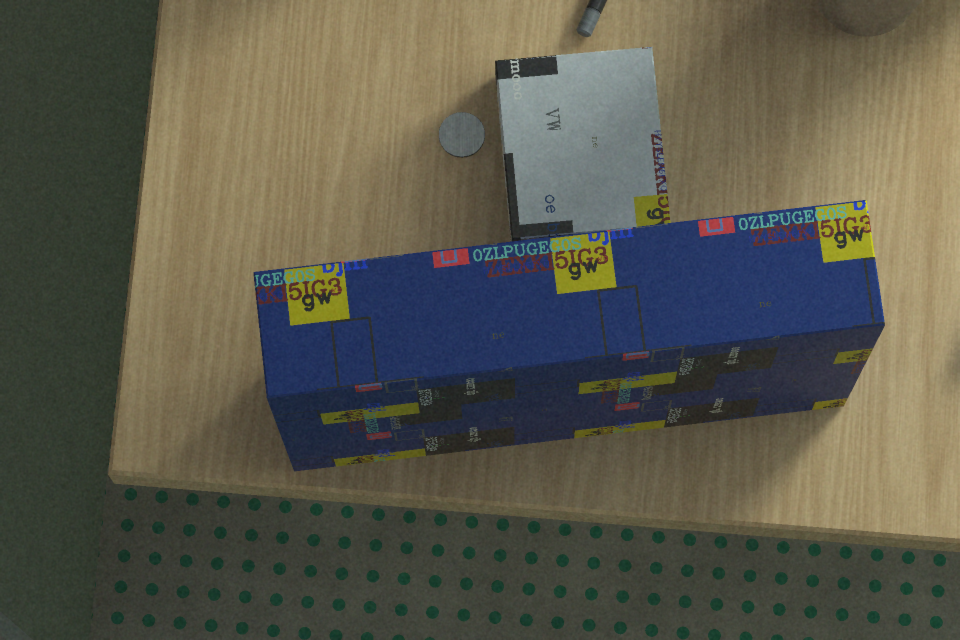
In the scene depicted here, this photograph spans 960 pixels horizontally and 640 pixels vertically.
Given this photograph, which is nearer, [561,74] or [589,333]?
[589,333]

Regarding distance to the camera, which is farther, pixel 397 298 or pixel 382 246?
pixel 382 246

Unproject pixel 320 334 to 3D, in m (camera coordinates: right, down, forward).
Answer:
(-0.067, 0.006, 1.404)

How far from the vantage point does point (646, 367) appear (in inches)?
56.36

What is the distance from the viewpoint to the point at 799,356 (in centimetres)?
144.8

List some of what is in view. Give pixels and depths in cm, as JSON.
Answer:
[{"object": "box", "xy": [581, 143], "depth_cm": 158.1}]

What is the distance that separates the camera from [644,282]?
1.41 meters

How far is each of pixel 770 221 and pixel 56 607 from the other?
1009mm

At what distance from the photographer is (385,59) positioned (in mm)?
1618

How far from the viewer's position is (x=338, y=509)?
98.38 inches

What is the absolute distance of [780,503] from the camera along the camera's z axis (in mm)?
1570

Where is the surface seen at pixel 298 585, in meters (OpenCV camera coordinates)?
(-0.134, 0.197, 2.487)

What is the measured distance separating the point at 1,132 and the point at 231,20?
1.157 feet

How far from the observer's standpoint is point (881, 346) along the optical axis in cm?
158.6

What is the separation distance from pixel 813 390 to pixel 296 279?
0.864 ft

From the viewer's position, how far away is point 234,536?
2.50 metres

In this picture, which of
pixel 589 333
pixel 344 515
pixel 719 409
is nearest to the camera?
pixel 589 333

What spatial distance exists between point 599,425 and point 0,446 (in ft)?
1.91
